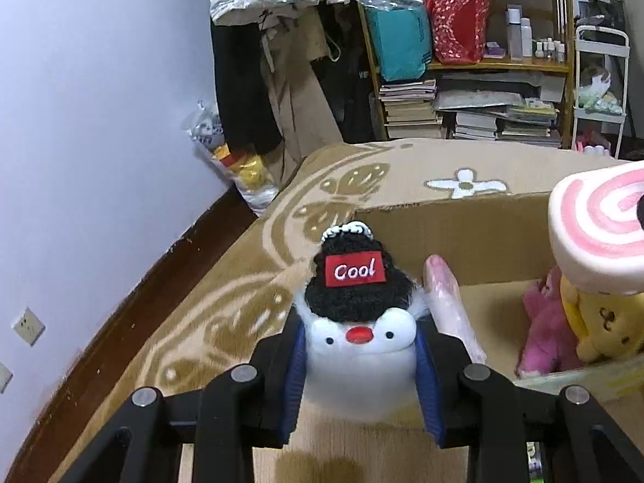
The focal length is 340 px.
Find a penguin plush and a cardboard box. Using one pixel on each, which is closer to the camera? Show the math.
Penguin plush: pixel (359, 308), depth ≈ 9.5 cm
Cardboard box: pixel (494, 243), depth ≈ 27.6 cm
Depths: 9.5 < 27.6
Closer to the camera: penguin plush
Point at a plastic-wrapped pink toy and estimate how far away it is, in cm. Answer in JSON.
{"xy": [442, 288], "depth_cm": 26.2}
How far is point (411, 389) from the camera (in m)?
0.097
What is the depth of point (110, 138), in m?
0.818
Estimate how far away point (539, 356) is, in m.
0.225
